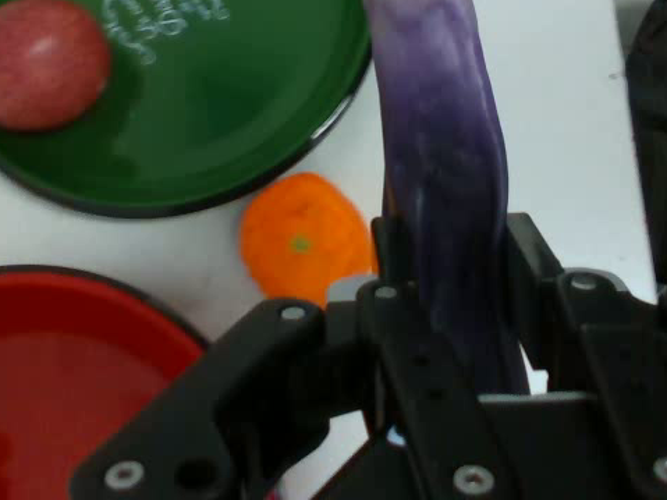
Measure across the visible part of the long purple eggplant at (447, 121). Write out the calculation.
Physical size ≈ 2.6 cm
Edges: (383, 129), (498, 116)
Apparent size = √((498 - 383)² + (129 - 116)²) = 116 px
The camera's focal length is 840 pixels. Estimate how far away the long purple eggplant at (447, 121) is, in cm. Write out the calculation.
Distance from the camera = focal length · physical size / apparent size = 840 · 2.6 / 116 = 18.8 cm
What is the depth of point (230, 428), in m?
0.119
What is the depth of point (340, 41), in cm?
41.0
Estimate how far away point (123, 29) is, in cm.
43.2
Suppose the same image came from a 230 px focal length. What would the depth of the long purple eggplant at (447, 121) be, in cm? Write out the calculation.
Distance from the camera = focal length · physical size / apparent size = 230 · 2.6 / 116 = 5.2 cm
